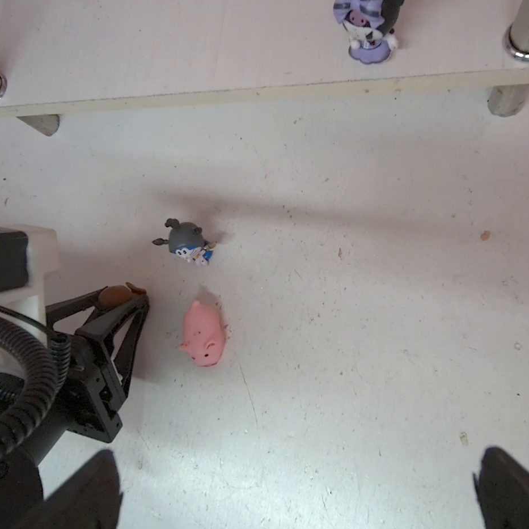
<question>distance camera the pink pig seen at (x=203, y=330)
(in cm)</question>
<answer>30.9</answer>
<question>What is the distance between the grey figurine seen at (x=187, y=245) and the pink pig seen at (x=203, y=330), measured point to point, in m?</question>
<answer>0.066</answer>
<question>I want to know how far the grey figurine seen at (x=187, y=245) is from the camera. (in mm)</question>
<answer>315</answer>
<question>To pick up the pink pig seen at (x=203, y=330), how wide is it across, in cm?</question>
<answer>3.4</answer>
